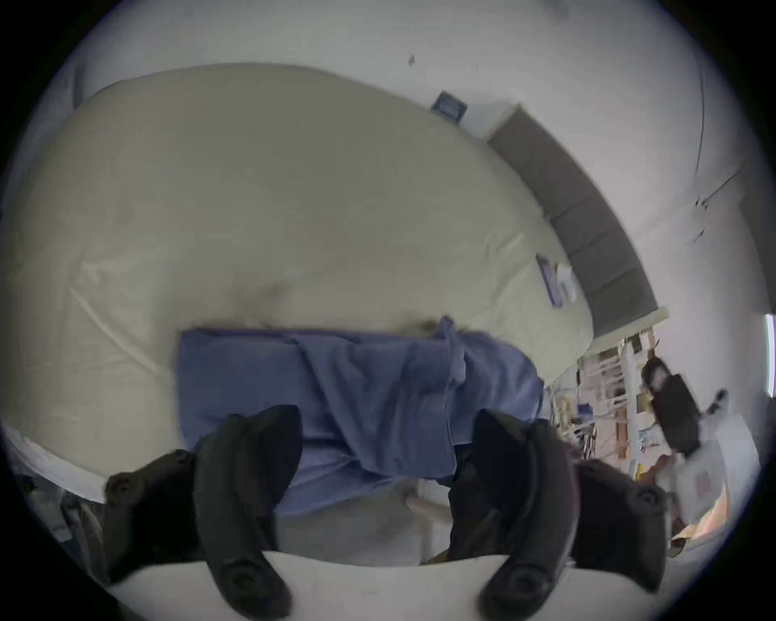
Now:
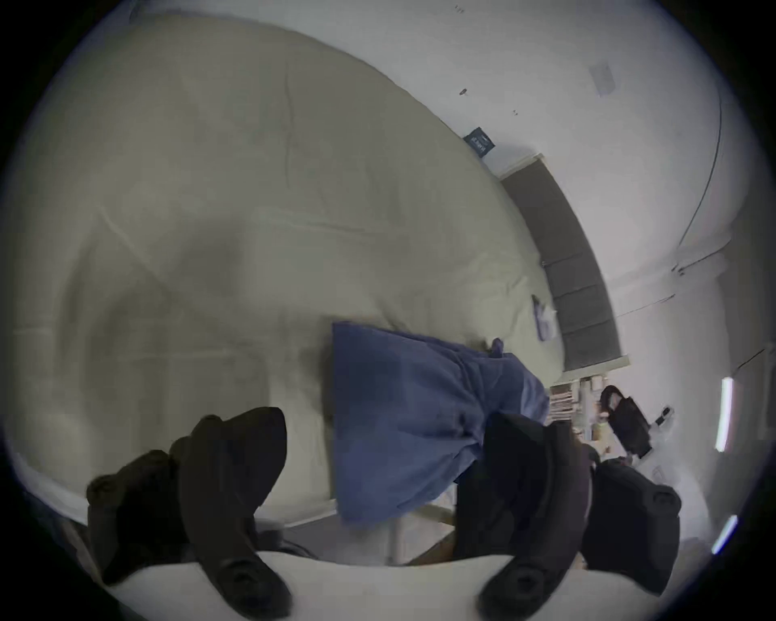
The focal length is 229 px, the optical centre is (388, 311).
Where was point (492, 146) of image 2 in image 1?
[465, 106]
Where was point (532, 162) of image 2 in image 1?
[513, 113]
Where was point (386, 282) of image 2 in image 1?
[257, 283]
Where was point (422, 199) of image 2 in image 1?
[333, 182]
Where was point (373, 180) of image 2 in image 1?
[261, 185]
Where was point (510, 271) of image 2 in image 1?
[494, 232]
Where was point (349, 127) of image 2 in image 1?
[246, 143]
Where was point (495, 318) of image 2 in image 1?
[459, 291]
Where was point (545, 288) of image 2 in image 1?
[556, 245]
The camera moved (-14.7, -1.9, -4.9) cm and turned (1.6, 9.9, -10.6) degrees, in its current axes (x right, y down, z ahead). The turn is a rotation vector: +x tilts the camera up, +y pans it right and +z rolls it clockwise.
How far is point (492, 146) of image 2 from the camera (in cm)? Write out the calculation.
In image 1: (465, 106)
Lens distortion: too large to triangulate
Depth by eye ≈ 98.4 cm
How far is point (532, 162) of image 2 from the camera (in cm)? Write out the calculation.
In image 1: (513, 113)
Lens distortion: too large to triangulate
Depth by eye ≈ 98.3 cm
